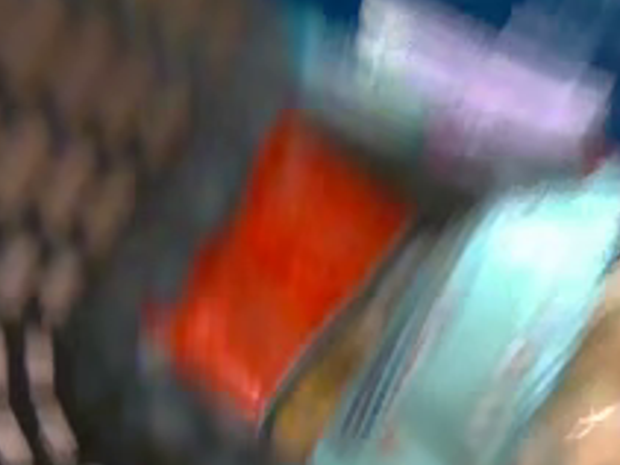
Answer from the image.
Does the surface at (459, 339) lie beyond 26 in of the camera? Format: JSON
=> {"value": false}
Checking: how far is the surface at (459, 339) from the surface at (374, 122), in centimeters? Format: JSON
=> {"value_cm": 7.7}
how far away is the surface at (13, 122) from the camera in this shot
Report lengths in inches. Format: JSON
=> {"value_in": 11.4}
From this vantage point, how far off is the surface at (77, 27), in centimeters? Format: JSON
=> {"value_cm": 28.8}
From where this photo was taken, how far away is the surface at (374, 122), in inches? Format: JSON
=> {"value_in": 12.2}
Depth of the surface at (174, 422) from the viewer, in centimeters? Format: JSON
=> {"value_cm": 35.2}
